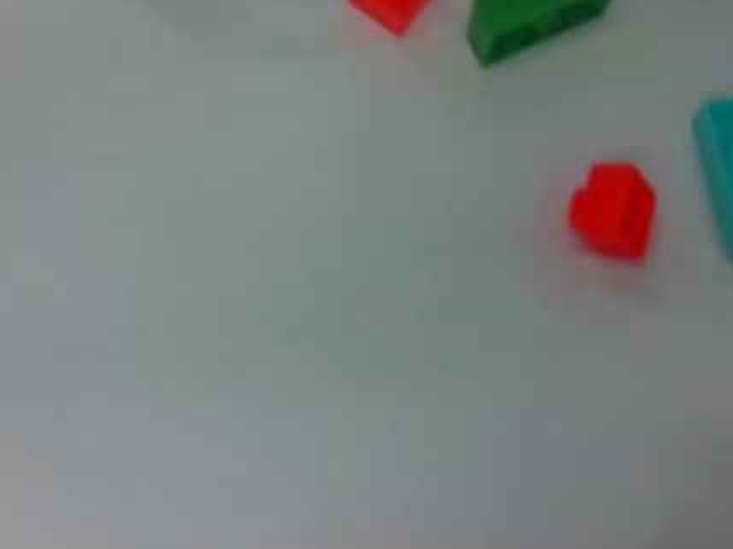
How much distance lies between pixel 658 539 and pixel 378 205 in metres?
0.095

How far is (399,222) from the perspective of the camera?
0.241 metres

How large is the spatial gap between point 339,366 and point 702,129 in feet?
0.325

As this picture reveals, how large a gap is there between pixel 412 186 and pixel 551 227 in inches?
1.31

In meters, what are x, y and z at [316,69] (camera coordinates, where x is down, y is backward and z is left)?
(-0.049, -0.249, 0.012)

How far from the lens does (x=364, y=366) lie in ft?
0.764

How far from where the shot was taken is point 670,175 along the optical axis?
24.6 cm

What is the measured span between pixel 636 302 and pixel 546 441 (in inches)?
1.49

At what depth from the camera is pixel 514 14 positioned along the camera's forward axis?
239mm

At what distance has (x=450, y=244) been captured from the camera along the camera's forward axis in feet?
0.788

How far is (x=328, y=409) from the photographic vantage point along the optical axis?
0.755 ft

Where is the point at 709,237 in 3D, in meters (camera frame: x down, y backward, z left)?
(-0.008, -0.243, -0.078)

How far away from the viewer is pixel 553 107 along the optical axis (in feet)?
0.817

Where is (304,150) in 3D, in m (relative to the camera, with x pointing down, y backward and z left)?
(-0.029, -0.244, 0.015)

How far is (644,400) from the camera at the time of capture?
23.4 centimetres

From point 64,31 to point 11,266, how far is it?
5.9 cm

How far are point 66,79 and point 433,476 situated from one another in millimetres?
126

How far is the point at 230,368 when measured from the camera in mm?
231
